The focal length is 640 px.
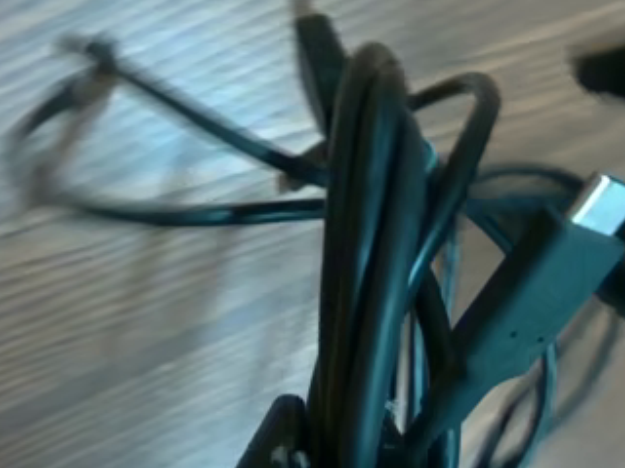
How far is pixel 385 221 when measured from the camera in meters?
0.085

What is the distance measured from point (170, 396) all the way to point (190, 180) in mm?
97

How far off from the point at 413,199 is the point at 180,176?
8.52 inches

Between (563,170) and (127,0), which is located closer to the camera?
(127,0)

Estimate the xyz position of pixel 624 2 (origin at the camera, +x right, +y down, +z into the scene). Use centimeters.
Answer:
(18.2, -13.5, 35.6)

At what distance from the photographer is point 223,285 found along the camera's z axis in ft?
0.965

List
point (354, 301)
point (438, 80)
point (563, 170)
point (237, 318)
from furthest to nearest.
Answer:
point (563, 170) → point (438, 80) → point (237, 318) → point (354, 301)

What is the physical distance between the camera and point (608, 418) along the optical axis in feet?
1.162

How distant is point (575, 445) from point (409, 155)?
319mm

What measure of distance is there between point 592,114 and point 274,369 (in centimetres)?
22.6

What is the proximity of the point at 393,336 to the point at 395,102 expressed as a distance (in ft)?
0.111

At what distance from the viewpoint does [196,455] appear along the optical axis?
292mm

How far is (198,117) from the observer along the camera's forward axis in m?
0.290

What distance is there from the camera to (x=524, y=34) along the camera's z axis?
337mm

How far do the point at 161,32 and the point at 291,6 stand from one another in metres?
0.063

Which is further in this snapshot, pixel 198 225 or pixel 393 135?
pixel 198 225

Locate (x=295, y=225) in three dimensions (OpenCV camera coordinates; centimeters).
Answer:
(-0.8, -0.4, 30.3)

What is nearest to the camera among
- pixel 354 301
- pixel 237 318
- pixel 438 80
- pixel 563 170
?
pixel 354 301

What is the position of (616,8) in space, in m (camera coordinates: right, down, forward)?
(0.176, -0.131, 0.354)

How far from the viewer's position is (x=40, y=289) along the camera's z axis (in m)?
0.273

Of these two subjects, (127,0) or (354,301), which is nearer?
(354,301)

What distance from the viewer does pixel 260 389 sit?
299 mm

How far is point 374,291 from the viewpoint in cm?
8.2
